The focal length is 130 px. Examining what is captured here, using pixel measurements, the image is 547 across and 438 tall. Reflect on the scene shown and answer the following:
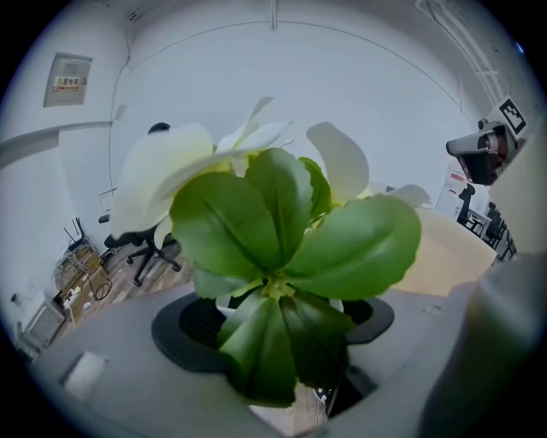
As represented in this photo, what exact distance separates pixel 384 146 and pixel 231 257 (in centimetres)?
136.5

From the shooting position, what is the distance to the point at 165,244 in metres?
1.080

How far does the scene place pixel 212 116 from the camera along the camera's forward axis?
771 mm

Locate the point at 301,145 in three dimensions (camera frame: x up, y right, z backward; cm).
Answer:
(52.7, 19.4, -87.5)

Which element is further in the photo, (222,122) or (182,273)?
(182,273)

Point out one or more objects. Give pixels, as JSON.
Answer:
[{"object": "leaves", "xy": [282, 257]}]

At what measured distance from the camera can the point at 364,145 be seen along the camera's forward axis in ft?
2.745

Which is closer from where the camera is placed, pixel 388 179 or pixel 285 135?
pixel 285 135

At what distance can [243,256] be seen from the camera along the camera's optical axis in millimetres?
65

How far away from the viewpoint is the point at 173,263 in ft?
2.973

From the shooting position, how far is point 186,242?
0.209 feet

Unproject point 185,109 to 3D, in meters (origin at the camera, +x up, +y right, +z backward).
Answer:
(0.859, -0.707, -0.721)

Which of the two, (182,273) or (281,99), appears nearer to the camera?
(281,99)

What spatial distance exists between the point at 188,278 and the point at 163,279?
231mm

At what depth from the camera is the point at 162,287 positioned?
29.32 inches

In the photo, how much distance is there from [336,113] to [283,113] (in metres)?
0.395

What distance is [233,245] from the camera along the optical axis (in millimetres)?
65

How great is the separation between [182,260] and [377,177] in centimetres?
192.4
